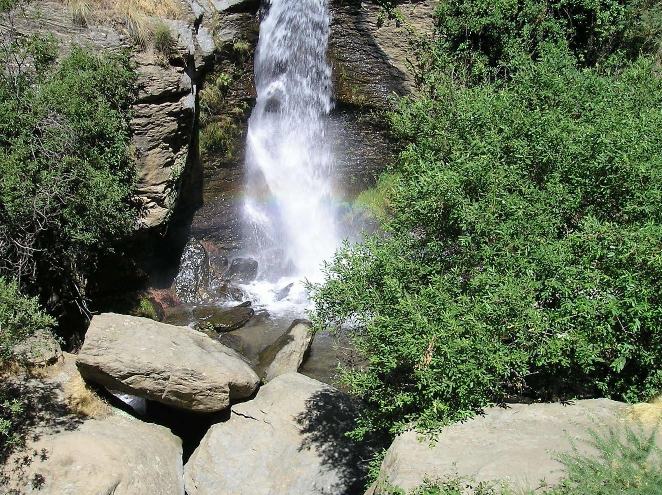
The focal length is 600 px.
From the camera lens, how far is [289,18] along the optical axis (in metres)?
13.2

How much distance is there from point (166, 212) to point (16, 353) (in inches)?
167

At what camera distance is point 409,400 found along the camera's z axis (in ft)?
17.8

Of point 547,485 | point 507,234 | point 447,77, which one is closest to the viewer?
point 547,485

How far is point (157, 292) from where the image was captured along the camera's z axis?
11690 mm

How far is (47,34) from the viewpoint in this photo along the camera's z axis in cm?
947

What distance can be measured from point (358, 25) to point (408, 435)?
1041cm

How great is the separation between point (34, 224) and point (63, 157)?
40.7 inches

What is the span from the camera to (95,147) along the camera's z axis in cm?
913

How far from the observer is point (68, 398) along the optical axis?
24.3 feet

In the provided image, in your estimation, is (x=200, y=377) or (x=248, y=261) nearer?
(x=200, y=377)

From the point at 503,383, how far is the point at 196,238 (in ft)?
27.8

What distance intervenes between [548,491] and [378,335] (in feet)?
6.19

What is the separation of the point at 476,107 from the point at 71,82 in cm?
599

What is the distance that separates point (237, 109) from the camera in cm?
1279

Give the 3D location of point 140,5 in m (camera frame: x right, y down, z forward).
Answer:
(-3.41, -4.33, 10.58)

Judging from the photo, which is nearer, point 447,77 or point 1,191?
point 1,191

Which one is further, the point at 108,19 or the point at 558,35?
the point at 558,35

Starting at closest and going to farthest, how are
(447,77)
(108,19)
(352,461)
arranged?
1. (352,461)
2. (108,19)
3. (447,77)

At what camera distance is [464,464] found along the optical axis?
197 inches

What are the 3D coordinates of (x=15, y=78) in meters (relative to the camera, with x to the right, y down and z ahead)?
(-4.62, -2.48, 8.64)

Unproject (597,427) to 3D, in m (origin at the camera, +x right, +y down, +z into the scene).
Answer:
(2.32, 1.57, 5.29)

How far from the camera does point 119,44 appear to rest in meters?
9.97
